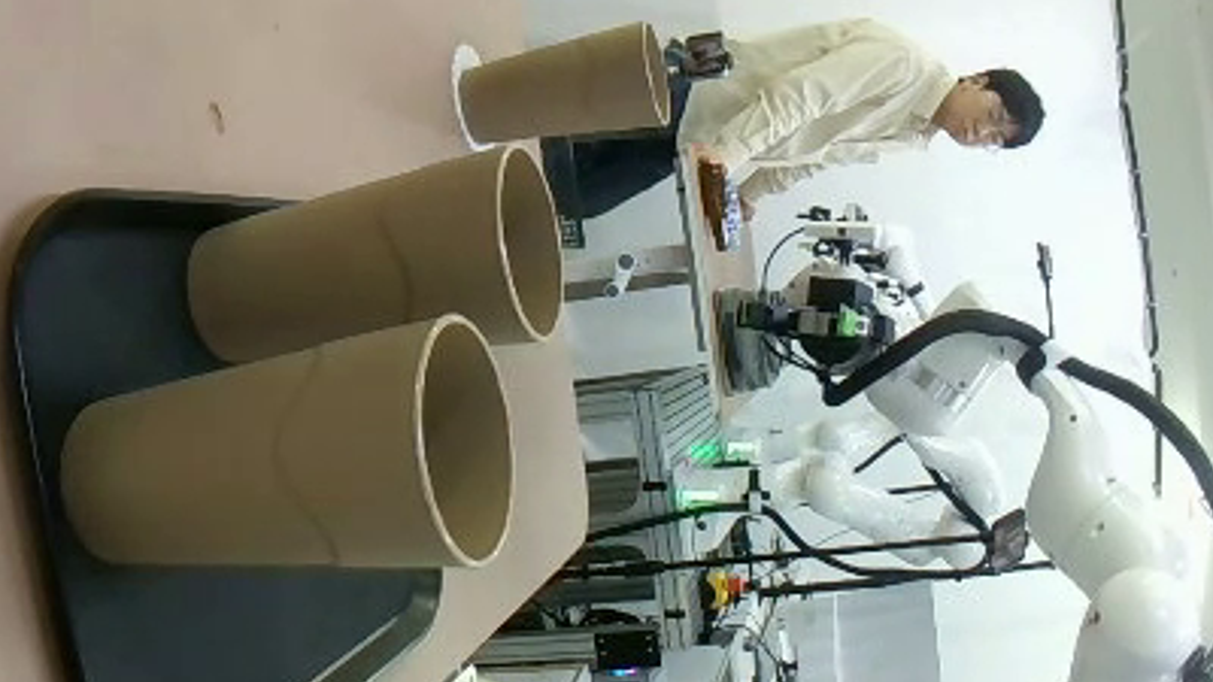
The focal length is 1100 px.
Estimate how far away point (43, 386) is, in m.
0.379
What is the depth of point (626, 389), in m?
2.486
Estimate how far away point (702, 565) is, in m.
2.419
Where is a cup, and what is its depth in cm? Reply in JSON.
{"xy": [347, 453], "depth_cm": 33.8}
